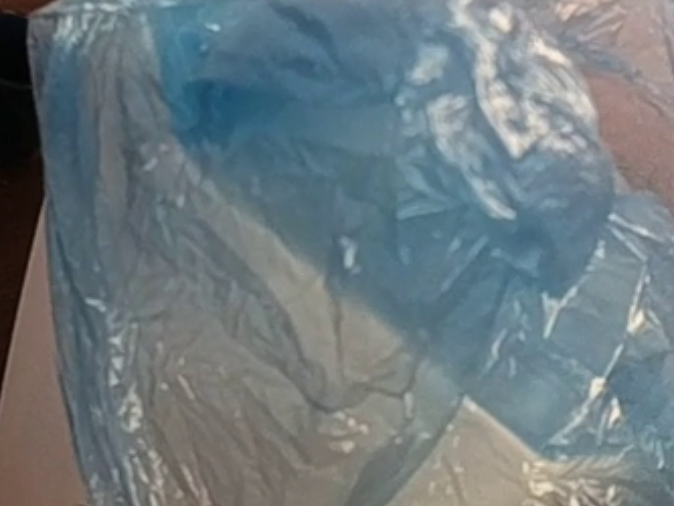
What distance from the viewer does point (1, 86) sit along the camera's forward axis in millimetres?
388

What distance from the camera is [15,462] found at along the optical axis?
0.921 ft

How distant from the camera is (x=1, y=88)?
1.279 feet

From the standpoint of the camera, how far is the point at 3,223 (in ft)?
1.39
